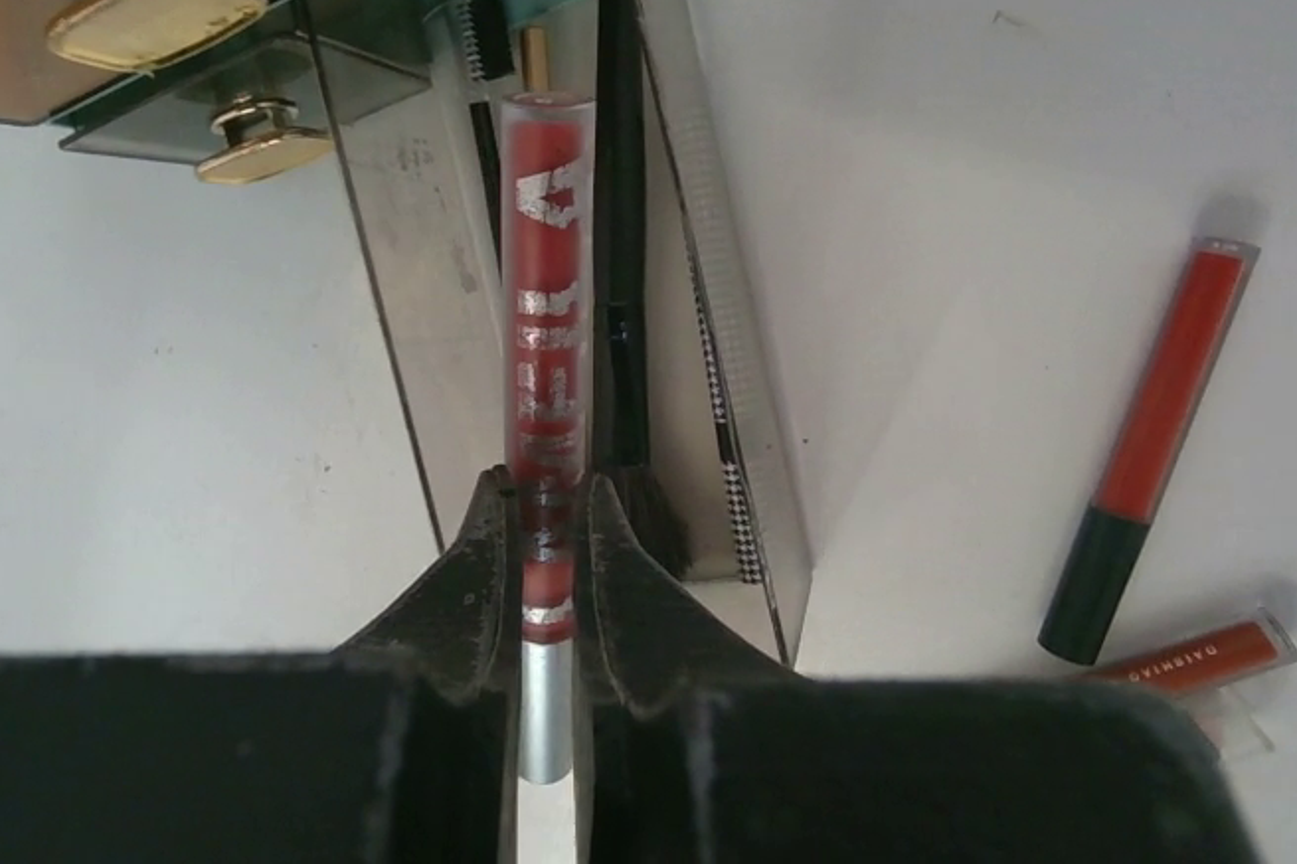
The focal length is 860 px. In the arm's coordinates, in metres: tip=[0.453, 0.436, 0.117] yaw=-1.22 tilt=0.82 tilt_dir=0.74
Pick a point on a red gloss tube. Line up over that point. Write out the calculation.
Red gloss tube: pixel (1122, 513)
Spot straight below the gripper: (680, 405)
Offset right in the picture ≈ 0.106 m
Offset up in the picture ≈ -0.018 m
Picture right, in the arm's axes = (cos(yaw), sin(yaw)) = (cos(-1.22), sin(-1.22)) = (0.344, -0.939)
Picture up, in the arm's axes = (-sin(yaw), cos(yaw)) = (0.939, 0.344)
Move = offset right · picture right + offset up · picture up = 0.106 · (0.344, -0.939) + (-0.018) · (0.939, 0.344) = (0.020, -0.106) m
New position = tip + move = (0.453, 0.436) + (0.020, -0.106) = (0.473, 0.330) m
Distance to move = √(0.020² + (-0.106)²) = 0.108 m
Lined up before moving (within 0.02 m)? 0.108 ≥ 0.02, so no
